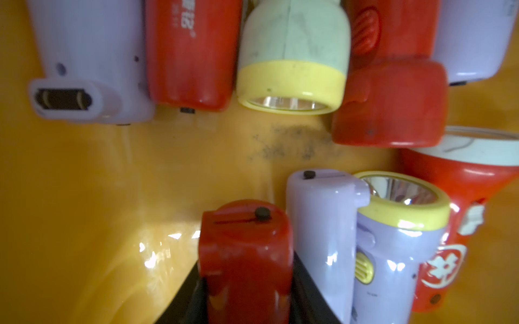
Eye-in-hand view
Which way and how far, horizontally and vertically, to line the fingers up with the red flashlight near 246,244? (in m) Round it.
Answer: Left: 0.00 m / up: 0.03 m
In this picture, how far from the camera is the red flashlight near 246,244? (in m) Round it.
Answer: Around 0.07 m
